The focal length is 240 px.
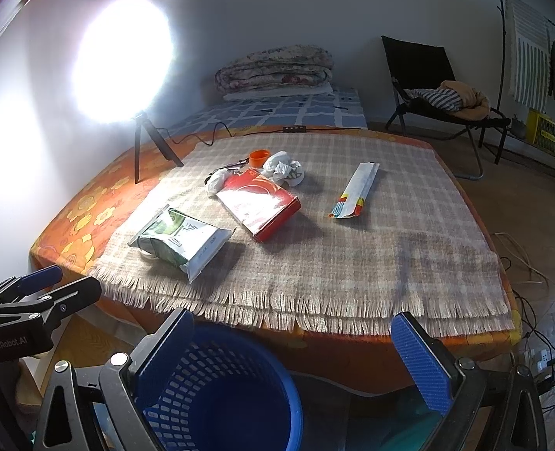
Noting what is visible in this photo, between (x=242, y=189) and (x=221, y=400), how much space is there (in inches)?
15.90

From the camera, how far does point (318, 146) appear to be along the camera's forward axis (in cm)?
53.5

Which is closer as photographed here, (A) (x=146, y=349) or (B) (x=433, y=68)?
(A) (x=146, y=349)

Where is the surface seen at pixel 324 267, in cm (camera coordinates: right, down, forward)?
(5.6, 5.0, 27.7)

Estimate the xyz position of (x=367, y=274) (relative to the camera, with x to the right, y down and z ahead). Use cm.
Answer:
(10.6, 5.7, 26.3)

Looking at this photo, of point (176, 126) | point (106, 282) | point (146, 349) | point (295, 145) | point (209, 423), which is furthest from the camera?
point (176, 126)

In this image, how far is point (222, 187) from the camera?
1.313 ft

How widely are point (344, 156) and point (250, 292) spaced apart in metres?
0.369

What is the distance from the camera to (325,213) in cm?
34.8

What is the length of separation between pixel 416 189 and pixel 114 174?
86.1 cm

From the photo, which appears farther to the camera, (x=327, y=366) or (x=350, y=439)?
(x=350, y=439)

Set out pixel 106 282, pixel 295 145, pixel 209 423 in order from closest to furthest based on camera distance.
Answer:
pixel 106 282 < pixel 209 423 < pixel 295 145

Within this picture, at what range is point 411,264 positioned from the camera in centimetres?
26.0

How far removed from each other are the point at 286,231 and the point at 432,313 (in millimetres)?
215

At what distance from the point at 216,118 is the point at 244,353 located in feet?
3.343

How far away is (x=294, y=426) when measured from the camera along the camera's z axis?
0.584ft

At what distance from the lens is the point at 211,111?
3.845 ft

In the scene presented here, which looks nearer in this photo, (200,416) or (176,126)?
(200,416)

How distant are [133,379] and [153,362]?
0.039 feet

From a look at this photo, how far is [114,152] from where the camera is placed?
2.654ft

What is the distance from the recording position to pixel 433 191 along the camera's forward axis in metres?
0.379

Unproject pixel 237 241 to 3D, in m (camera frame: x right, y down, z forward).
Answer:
(-0.055, 0.021, 0.323)

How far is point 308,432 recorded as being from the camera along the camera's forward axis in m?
0.322
